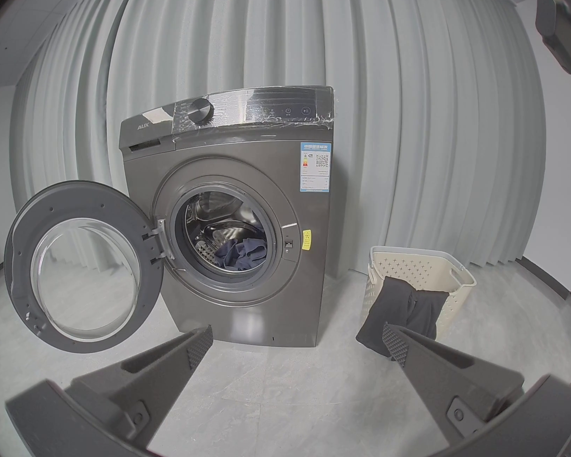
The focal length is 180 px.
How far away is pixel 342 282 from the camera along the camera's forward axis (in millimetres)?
1028

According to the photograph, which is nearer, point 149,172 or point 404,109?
point 149,172

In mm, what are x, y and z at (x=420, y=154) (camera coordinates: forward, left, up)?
(776, -698, 395)

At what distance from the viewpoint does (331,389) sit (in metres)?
0.467

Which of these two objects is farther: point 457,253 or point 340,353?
point 457,253

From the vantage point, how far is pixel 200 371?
524mm

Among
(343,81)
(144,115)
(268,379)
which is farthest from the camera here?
(343,81)

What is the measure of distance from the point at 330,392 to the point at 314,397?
59mm

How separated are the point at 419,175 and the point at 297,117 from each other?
826mm

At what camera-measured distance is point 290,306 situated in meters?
0.541

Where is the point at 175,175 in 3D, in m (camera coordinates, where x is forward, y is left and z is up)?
(0.434, 0.291, 0.143)

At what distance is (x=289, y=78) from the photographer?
751 millimetres

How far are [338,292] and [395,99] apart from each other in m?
1.048

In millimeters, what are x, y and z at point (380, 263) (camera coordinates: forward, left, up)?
(710, -403, -149)

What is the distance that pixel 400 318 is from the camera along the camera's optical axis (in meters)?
0.439

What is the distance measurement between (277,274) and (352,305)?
560 millimetres

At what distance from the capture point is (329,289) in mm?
976

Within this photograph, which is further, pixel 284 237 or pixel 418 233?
pixel 418 233

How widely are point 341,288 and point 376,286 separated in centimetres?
46.1

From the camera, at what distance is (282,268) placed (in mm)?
501

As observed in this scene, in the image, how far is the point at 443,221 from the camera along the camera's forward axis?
0.940 meters

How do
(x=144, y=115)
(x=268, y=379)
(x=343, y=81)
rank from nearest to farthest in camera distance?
(x=144, y=115) < (x=268, y=379) < (x=343, y=81)

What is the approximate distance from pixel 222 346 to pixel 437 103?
162.6 centimetres
